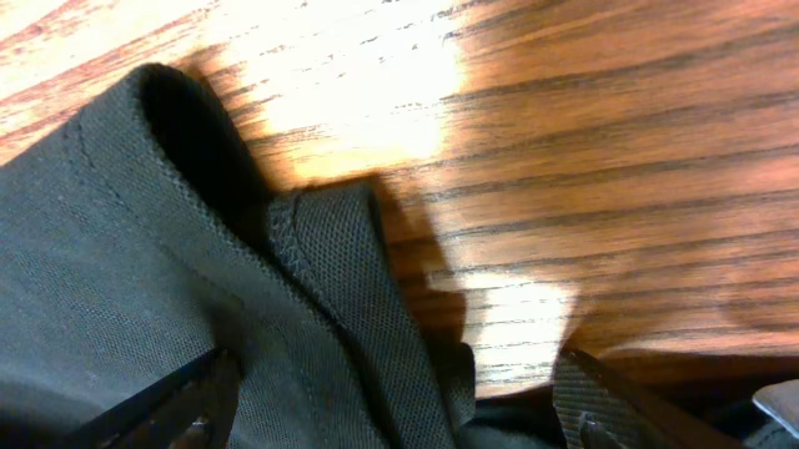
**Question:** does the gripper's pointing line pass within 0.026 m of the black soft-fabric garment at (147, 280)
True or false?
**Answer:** false

